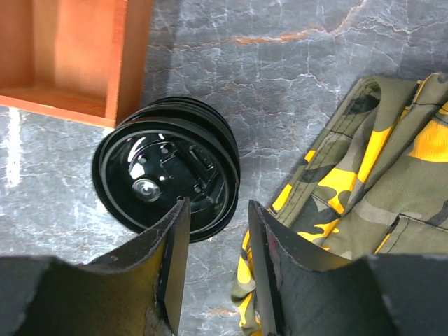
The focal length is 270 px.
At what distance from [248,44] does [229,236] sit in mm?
169

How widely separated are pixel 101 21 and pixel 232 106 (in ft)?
0.383

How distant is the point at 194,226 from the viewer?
177 mm

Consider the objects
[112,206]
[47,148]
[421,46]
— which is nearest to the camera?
[112,206]

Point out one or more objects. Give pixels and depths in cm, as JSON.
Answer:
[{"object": "camouflage cloth", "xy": [370, 174], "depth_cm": 21.0}]

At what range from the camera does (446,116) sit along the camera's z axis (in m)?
0.174

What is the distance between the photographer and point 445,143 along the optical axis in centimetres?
17.7

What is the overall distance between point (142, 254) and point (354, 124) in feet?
0.651

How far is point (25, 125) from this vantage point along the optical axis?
23.6cm

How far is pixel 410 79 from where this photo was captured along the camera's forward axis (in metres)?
0.208

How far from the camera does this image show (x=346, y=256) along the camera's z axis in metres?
0.229

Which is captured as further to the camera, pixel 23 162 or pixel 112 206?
pixel 23 162

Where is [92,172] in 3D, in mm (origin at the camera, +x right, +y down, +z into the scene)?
(-80, 2, 166)

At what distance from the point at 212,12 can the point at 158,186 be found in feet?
0.439

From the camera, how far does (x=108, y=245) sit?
27.2cm

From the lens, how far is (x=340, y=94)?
215mm

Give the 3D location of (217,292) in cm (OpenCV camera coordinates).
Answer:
(-0.6, 12.9, 28.5)

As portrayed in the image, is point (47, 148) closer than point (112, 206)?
No
